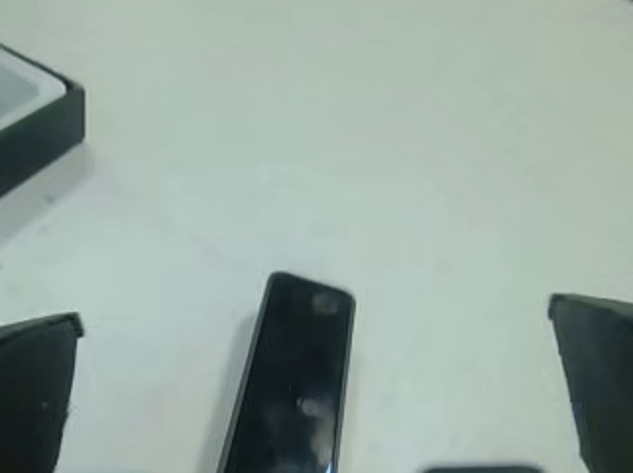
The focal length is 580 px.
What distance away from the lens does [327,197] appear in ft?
0.77

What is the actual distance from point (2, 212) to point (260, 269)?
8.0cm

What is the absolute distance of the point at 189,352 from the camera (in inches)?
6.42

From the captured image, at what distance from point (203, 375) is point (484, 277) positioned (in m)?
0.12

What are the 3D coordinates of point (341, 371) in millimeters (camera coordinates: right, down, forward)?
(7, 36, 153)

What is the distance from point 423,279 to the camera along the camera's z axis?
0.22 meters

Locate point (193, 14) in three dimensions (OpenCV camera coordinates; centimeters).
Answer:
(-6.1, -10.7, 31.0)

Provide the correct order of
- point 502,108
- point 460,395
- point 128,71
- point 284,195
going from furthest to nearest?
1. point 502,108
2. point 128,71
3. point 284,195
4. point 460,395

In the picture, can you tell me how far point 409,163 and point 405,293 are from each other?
0.08m

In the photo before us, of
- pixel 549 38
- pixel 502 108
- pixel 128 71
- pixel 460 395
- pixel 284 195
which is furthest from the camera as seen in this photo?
pixel 549 38

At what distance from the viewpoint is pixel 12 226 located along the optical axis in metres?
0.17

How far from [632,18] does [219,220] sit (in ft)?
1.54

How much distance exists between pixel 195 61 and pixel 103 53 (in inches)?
1.56

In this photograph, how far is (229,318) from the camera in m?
0.18

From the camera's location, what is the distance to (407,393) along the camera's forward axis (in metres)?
0.18

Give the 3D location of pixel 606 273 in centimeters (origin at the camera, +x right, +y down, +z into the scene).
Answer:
(12.5, 1.6, 25.5)

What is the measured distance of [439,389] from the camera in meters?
0.18

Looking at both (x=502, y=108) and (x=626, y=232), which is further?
(x=502, y=108)

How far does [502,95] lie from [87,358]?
0.930 feet

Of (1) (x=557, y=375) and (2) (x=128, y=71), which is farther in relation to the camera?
(2) (x=128, y=71)

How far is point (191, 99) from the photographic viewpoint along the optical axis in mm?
256

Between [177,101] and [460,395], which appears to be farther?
[177,101]

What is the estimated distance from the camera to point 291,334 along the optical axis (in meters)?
0.16
